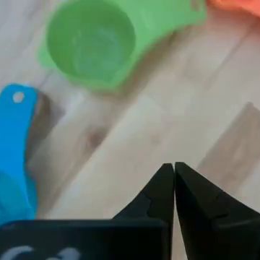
Can you tell me whether point column 225, row 155 or point column 131, row 206 is closer to the camera?
(A) point column 225, row 155
(B) point column 131, row 206
B
Length of the straight line joining point column 152, row 140 and point column 131, row 206?
(A) 63 cm
(B) 32 cm
(C) 16 cm
C
what is distance of point column 22, row 25 to the camera
(A) 22 cm
(B) 15 cm
(C) 10 cm
A
